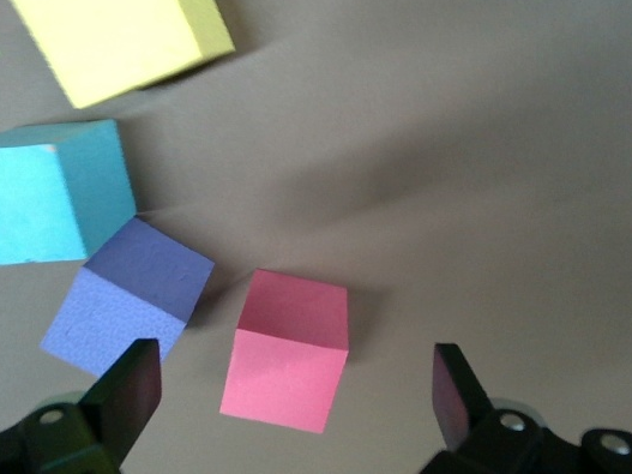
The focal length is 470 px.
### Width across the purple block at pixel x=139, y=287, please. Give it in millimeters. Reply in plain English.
The purple block at pixel x=139, y=287 measures 58 millimeters across.

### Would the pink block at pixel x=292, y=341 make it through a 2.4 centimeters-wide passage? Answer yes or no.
No.

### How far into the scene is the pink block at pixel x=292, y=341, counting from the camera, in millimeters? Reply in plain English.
From the viewpoint of this photo, the pink block at pixel x=292, y=341 is 239 millimeters away.

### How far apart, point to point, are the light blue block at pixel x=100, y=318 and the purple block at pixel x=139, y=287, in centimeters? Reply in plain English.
The distance separating the light blue block at pixel x=100, y=318 and the purple block at pixel x=139, y=287 is roughly 2.5 centimeters.

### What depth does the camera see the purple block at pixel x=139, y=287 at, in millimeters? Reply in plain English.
The purple block at pixel x=139, y=287 has a depth from the camera of 238 millimeters.

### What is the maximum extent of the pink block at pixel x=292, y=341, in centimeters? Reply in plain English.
The longest side of the pink block at pixel x=292, y=341 is approximately 8.1 centimeters.

